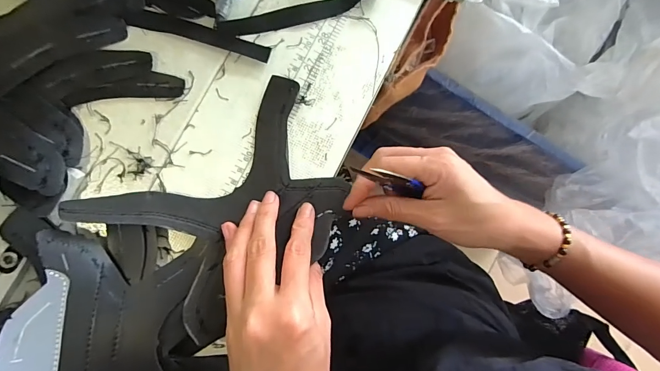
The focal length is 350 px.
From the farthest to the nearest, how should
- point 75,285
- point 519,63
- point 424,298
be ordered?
point 519,63, point 424,298, point 75,285

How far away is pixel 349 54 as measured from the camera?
27.4cm

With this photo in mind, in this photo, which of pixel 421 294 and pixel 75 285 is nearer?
pixel 75 285

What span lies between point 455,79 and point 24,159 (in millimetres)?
480

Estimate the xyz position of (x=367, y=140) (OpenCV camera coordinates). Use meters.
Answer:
(0.102, -0.125, 0.947)

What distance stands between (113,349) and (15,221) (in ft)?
0.33

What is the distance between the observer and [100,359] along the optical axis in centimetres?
22.0

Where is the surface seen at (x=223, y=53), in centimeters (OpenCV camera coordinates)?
(-8.1, -10.1, 26.4)

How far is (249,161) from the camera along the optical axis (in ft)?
0.86

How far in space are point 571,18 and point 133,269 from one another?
1.945ft

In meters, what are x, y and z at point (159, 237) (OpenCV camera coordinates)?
(-0.120, 0.036, 0.250)

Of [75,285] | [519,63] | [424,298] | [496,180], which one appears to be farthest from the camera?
[496,180]

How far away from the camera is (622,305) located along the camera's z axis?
0.864 ft

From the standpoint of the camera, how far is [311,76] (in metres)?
0.27

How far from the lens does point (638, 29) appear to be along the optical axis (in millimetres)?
476

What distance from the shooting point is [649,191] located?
15.26 inches

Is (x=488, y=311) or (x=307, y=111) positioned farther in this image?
(x=488, y=311)

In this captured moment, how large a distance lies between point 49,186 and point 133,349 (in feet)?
0.38

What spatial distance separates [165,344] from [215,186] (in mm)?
108

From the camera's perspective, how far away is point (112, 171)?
0.810 feet

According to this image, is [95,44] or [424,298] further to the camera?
[424,298]

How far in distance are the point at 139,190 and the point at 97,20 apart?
120mm

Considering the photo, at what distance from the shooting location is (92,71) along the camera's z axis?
241 mm
